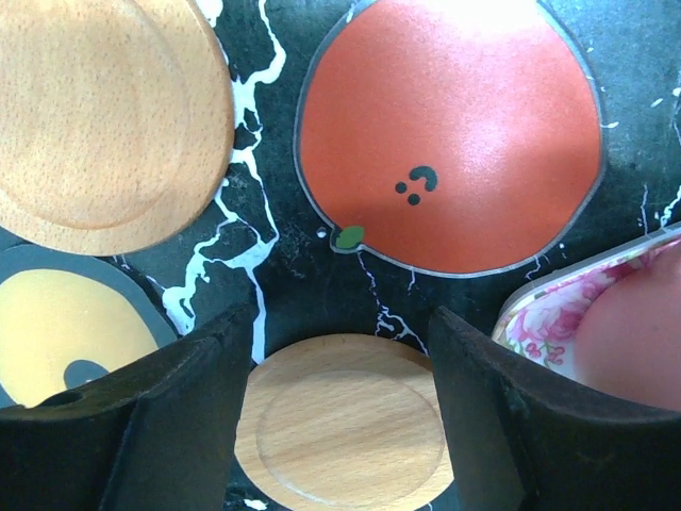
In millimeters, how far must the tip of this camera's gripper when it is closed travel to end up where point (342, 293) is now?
7

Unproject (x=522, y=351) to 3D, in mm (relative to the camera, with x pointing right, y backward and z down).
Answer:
(62, -155, 33)

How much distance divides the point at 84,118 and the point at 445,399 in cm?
12.5

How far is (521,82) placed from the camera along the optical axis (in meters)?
0.122

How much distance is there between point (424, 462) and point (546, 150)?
121mm

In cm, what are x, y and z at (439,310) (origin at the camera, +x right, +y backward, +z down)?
(3.0, -14.0, 1.7)

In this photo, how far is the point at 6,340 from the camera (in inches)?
6.47

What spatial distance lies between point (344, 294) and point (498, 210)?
0.055m

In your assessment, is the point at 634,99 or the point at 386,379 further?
the point at 386,379

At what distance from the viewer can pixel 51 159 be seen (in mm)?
131

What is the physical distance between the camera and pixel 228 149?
0.128m

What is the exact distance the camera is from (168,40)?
0.381 feet

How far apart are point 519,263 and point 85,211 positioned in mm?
134

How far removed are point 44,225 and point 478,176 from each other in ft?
0.426

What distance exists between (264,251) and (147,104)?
0.053 m

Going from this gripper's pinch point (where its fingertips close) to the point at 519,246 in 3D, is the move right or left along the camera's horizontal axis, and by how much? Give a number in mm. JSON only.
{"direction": "right", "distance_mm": 56}

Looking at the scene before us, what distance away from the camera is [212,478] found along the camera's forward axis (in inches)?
4.15

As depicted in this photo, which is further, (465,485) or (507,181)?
(507,181)

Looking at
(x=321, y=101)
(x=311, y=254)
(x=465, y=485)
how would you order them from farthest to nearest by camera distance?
(x=311, y=254) → (x=321, y=101) → (x=465, y=485)

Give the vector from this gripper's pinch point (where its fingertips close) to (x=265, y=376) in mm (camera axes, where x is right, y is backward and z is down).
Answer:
(-25, -11, 23)

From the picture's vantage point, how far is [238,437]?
172mm

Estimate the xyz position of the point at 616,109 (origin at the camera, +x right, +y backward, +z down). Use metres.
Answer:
(0.076, -0.125, -0.040)

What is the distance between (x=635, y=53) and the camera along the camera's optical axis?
11.9 centimetres

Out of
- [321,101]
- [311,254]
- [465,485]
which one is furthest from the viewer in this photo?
[311,254]

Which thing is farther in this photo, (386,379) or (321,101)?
(386,379)

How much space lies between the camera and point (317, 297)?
0.153m

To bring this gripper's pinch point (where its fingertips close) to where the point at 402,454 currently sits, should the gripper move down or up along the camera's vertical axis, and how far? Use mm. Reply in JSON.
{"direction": "down", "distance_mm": 56}
